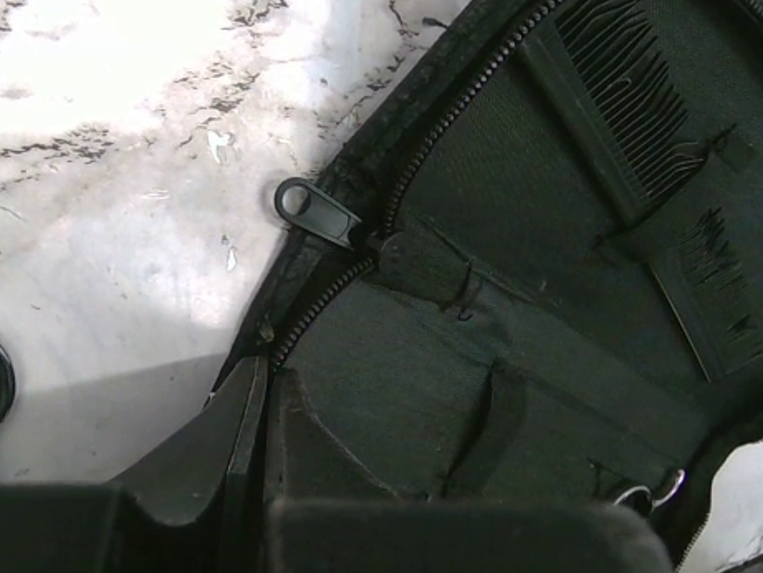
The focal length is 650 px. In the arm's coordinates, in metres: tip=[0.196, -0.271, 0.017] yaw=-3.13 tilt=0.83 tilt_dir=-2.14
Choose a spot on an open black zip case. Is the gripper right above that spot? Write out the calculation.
Open black zip case: pixel (503, 328)
Where the gripper would land: (254, 378)
Offset right in the image ≈ 0.078 m
Offset up in the image ≈ 0.003 m
Image right, in the arm's axes = (cos(yaw), sin(yaw)) = (cos(-3.13), sin(-3.13)) = (-1.000, -0.012)
Image up, in the arm's axes = (-sin(yaw), cos(yaw)) = (0.012, -1.000)
Move = offset right × image right + offset up × image up = 0.078 × (-1.000, -0.012) + 0.003 × (0.012, -1.000) = (-0.078, -0.004) m
New position = tip + move = (0.196, -0.271) + (-0.078, -0.004) = (0.118, -0.275) m
Distance to move = √((-0.078)² + (-0.004)²) = 0.078 m
Lined up (within 0.02 m)? 0.078 ≥ 0.02, so no
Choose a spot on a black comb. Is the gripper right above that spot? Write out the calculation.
Black comb: pixel (628, 105)
Where the gripper would land: (254, 378)
Offset right in the image ≈ 0.096 m
Offset up in the image ≈ 0.065 m
Image right, in the arm's axes = (cos(yaw), sin(yaw)) = (cos(-3.13), sin(-3.13)) = (-1.000, -0.012)
Image up, in the arm's axes = (-sin(yaw), cos(yaw)) = (0.012, -1.000)
Move = offset right × image right + offset up × image up = 0.096 × (-1.000, -0.012) + 0.065 × (0.012, -1.000) = (-0.095, -0.066) m
New position = tip + move = (0.196, -0.271) + (-0.095, -0.066) = (0.101, -0.337) m
Distance to move = √((-0.095)² + (-0.066)²) = 0.116 m
Lined up (within 0.02 m)? 0.116 ≥ 0.02, so no
